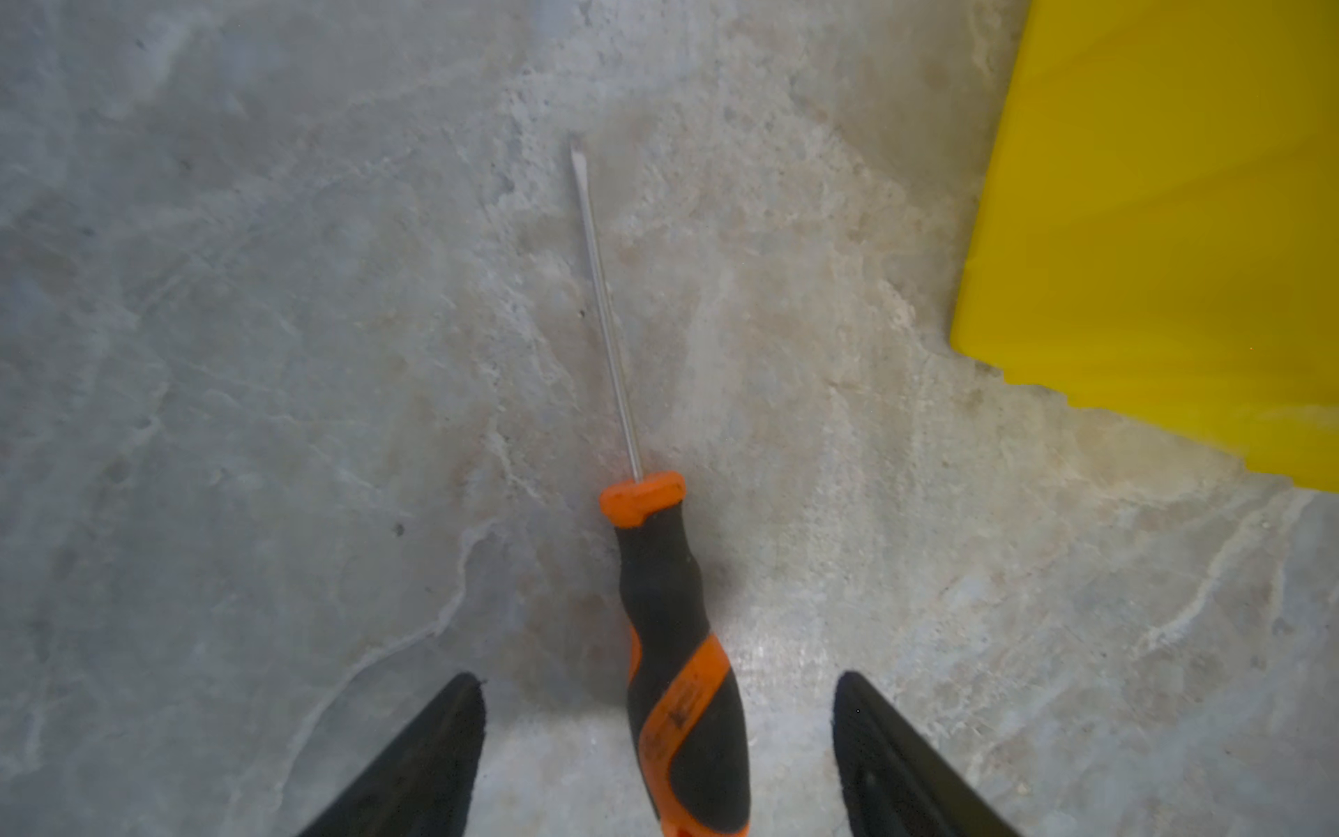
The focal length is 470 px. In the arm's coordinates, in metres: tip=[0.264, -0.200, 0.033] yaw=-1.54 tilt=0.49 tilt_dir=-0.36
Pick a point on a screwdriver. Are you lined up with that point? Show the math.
Screwdriver: at (685, 707)
Spot straight below the gripper: (653, 686)
Gap right in the image ≈ 0.006 m
Gap up in the image ≈ -0.003 m
Image right, in the arm's axes = (cos(yaw), sin(yaw)) = (cos(-1.54), sin(-1.54)) = (0.031, -1.000)
Image up, in the arm's axes = (-sin(yaw), cos(yaw)) = (1.000, 0.031)
Move = gap right * image right + gap up * image up = 0.006 * (0.031, -1.000) + (-0.003) * (1.000, 0.031) = (-0.003, -0.006) m
Target = tip + move = (0.264, -0.200) + (-0.003, -0.006) = (0.261, -0.206) m
Length of the move = sqrt((-0.003)^2 + (-0.006)^2) = 0.007 m
Lined up (within 0.02 m)? 0.007 < 0.02, so yes
